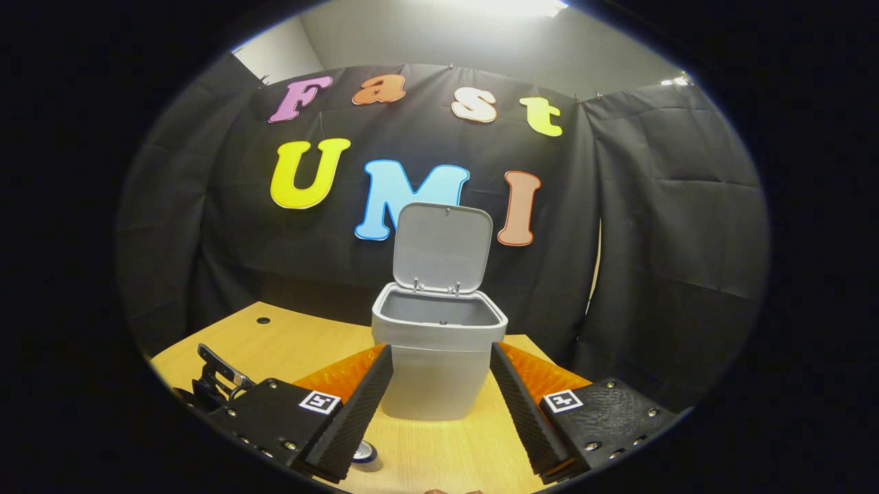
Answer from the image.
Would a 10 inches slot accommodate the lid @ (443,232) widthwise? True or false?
true

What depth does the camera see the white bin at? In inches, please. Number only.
10.7

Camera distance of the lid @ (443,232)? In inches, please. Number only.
17.0

